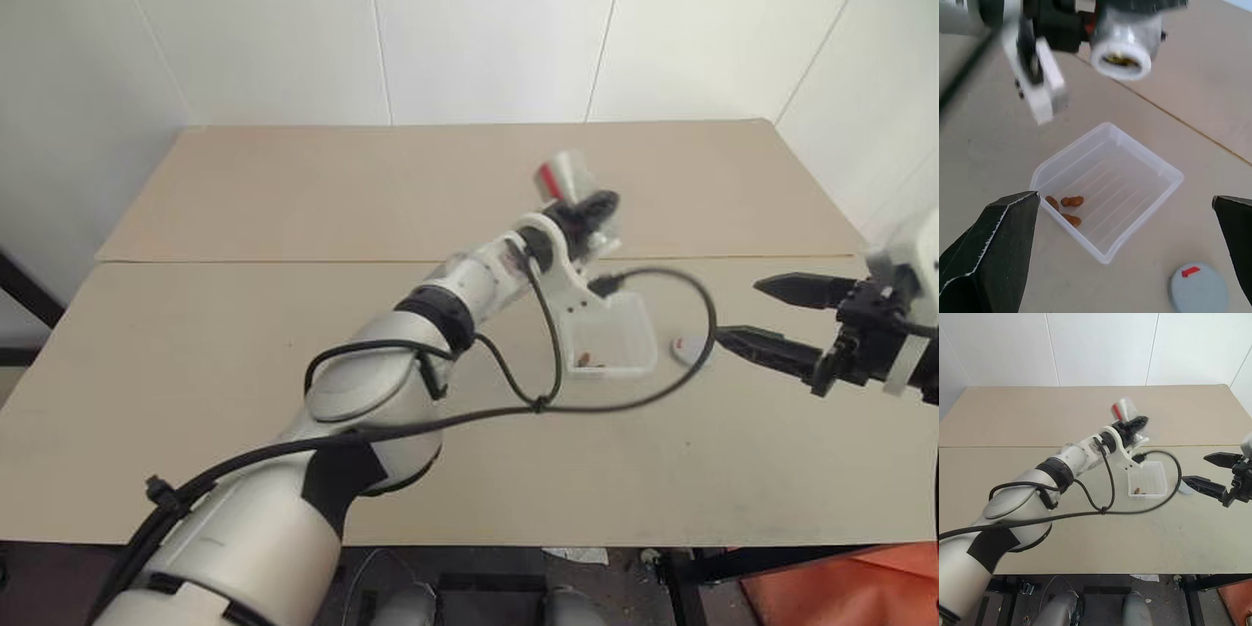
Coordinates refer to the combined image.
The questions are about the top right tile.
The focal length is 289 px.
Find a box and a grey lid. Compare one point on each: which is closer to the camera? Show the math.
Box: at (1151, 181), depth ≈ 30.7 cm
Grey lid: at (1199, 292), depth ≈ 23.6 cm
Depths: 23.6 < 30.7
Closer to the camera: grey lid
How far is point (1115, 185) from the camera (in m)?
0.301
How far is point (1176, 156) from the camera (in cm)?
33.4
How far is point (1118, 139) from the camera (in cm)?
29.7
